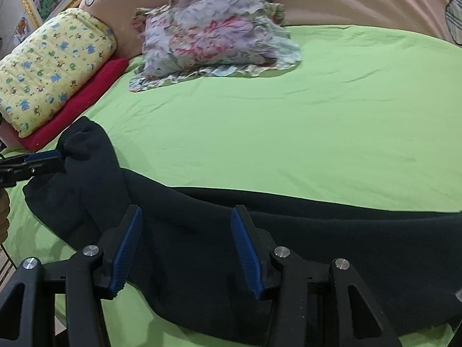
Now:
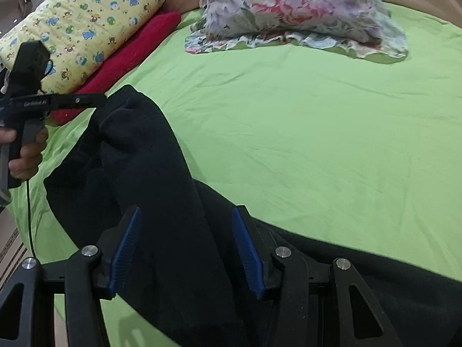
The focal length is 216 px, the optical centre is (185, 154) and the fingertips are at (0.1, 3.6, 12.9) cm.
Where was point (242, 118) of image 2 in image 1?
[159, 132]
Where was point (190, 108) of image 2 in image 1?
[128, 130]
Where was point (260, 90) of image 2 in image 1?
[174, 113]
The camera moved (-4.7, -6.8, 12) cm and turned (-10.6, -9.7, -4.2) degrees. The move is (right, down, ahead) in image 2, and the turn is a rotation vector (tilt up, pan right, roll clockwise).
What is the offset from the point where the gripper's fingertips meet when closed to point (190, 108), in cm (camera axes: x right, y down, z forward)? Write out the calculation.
In image 1: (128, 130)
Lens distortion: too large to triangulate
Estimated depth ≈ 31.9 cm
Right of the camera = (x - centre x) × depth / focal length = (190 - 185) × 31.9 / 216 = 0.7 cm
Down from the camera = (y - centre y) × depth / focal length = (108 - 154) × 31.9 / 216 = -6.8 cm
Offset = (right, down, depth) - fingertips = (0.7, -6.8, 31.9) - (0.1, 3.6, 12.9) = (0.6, -10.4, 19.0) cm
Would the fingertips close on that exact spot? no
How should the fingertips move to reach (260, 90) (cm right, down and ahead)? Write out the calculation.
In image 1: (174, 113)
Lens distortion: too large to triangulate
Estimated depth ≈ 27.7 cm
Right of the camera ≈ 10.3 cm
Down from the camera ≈ -8.8 cm
Offset = (right, down, depth) - fingertips = (10.3, -8.8, 27.7) - (0.1, 3.6, 12.9) = (10.2, -12.4, 14.8) cm
Would the fingertips close on that exact spot? no
